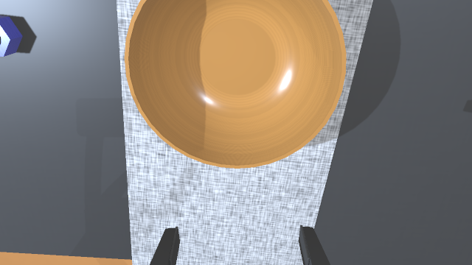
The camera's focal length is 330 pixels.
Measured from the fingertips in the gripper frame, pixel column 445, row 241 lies 23.3 cm to the right, 19.3 cm down and 16.3 cm forward.
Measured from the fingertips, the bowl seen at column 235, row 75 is 19.1 cm away.
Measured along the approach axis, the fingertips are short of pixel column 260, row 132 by 16.4 cm.
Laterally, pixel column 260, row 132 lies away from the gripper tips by 2.1 cm to the right.
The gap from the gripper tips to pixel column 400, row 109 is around 24.0 cm.
